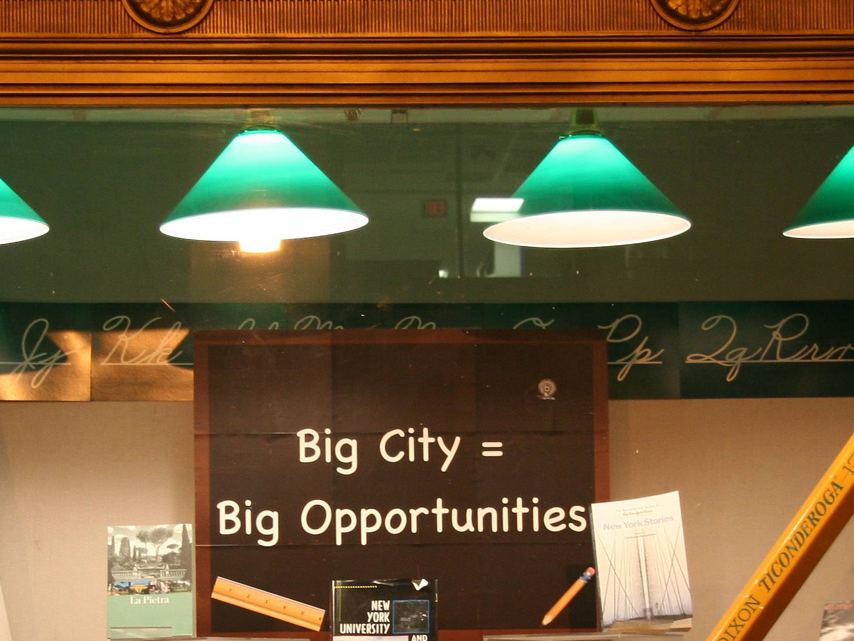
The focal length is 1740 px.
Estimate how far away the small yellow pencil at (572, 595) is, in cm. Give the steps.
Opposite edges: (595, 567), (542, 626)
Physical span across the view ≈ 17.5 cm
Span in the image = √((595 − 542)² + (626 − 567)²) = 79 px
Distance from the camera = focal length × physical span / span in the image = 1740 × 17.5 / 79 = 385.4 cm
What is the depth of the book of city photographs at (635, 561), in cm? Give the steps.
Opposite edges: (641, 497), (641, 631)
Physical span across the view ≈ 29.6 cm
Span in the image = 631 − 497 = 134 px
Distance from the camera = focal length × physical span / span in the image = 1740 × 29.6 / 134 = 384.4 cm
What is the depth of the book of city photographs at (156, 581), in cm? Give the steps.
Opposite edges: (151, 524), (151, 638)
Physical span across the view ≈ 24.9 cm
Span in the image = 638 − 524 = 114 px
Distance from the camera = focal length × physical span / span in the image = 1740 × 24.9 / 114 = 380.1 cm
